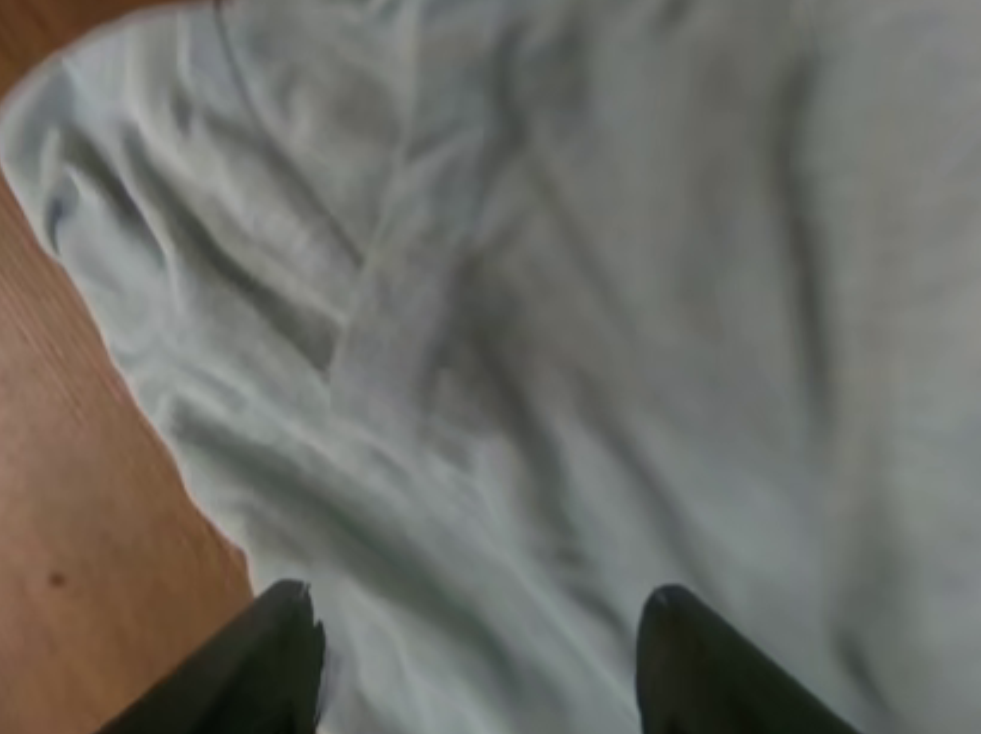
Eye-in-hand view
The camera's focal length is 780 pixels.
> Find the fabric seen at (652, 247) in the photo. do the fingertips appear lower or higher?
lower
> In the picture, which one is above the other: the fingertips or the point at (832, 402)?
the point at (832, 402)
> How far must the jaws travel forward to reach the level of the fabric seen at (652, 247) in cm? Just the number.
10.3
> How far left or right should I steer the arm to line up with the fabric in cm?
right by 4.1
